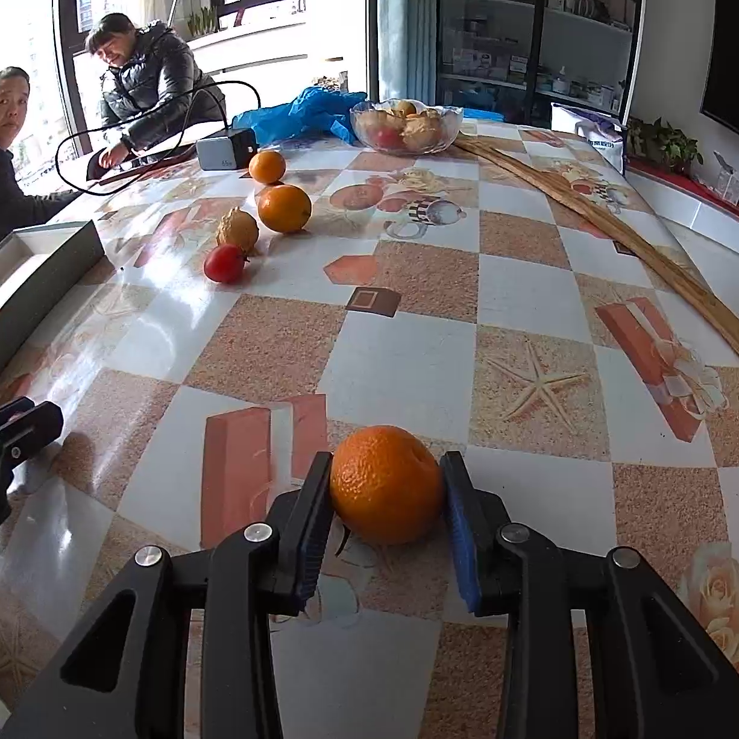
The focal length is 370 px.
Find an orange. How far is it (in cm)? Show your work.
Pixel: (386, 484)
Opposite edges: (329, 488), (442, 483)
Apparent span = sqrt((442 - 329)^2 + (488 - 483)^2) = 113 px
Real span ≈ 3.1 cm
Distance = focal length * real span / apparent span = 370 * 3.1 / 113 = 10.2 cm
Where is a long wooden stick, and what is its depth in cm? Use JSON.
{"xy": [597, 221], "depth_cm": 24.3}
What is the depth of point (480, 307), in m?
0.18
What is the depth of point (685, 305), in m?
0.19
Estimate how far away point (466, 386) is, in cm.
15.1
